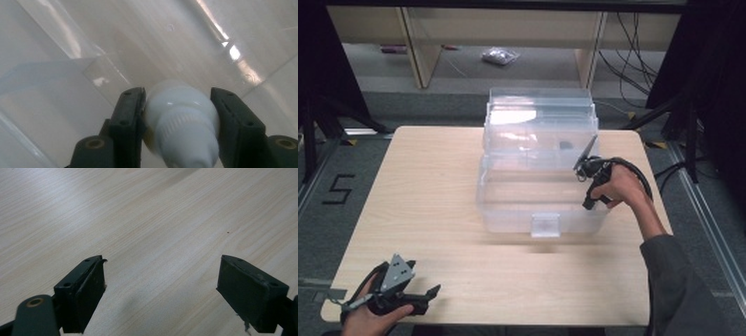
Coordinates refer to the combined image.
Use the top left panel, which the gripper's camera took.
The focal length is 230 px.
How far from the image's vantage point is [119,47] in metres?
0.166

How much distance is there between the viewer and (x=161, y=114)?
3.31 inches

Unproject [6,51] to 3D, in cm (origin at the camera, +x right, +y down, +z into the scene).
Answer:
(-10.3, -2.3, 16.8)

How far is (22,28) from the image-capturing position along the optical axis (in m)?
0.165

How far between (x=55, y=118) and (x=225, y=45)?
139 mm

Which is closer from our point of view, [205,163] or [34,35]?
[205,163]

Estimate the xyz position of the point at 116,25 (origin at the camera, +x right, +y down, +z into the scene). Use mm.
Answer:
(-22, -41, 163)

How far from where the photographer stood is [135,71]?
6.64 inches

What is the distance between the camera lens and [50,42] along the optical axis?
0.546ft

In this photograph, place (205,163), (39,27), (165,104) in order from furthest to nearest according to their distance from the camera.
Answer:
(39,27) > (165,104) > (205,163)

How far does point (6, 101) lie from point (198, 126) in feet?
0.525

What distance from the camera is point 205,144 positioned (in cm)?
7.0

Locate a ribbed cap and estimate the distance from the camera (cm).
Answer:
[182,127], 7.4 cm

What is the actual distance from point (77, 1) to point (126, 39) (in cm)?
4.3

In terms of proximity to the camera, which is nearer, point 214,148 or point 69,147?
point 214,148

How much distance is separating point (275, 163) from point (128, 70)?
0.123 metres

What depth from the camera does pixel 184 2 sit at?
160 mm

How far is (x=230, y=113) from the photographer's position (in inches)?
3.23
